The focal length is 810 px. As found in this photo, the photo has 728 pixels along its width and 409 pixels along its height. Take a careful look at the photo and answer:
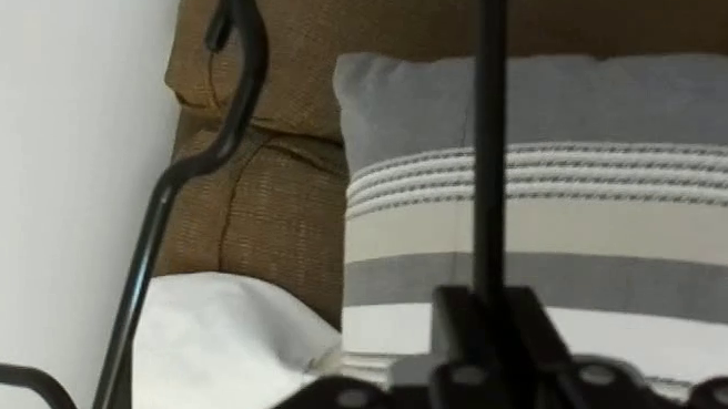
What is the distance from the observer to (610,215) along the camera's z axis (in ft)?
1.07

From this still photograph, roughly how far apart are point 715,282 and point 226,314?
1.052ft

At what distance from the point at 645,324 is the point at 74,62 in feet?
1.54

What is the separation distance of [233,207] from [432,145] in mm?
227

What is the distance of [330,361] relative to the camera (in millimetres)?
535

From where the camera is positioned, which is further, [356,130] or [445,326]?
[356,130]

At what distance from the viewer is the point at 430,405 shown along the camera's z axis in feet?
0.41

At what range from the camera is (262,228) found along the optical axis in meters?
0.55

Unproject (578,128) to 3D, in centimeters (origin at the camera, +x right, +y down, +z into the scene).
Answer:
(8.8, -3.1, 34.1)

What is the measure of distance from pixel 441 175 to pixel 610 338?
0.316 ft

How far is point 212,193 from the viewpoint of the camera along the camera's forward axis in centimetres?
56.1

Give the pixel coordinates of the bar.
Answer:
(492,94)

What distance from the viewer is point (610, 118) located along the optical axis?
0.34m

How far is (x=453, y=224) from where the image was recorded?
0.34m

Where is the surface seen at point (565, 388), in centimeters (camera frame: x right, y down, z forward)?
(3.1, 2.9, 12.6)

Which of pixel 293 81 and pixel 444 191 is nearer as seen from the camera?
pixel 444 191

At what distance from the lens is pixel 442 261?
1.120 feet

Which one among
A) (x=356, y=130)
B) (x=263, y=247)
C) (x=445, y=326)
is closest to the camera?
(x=445, y=326)
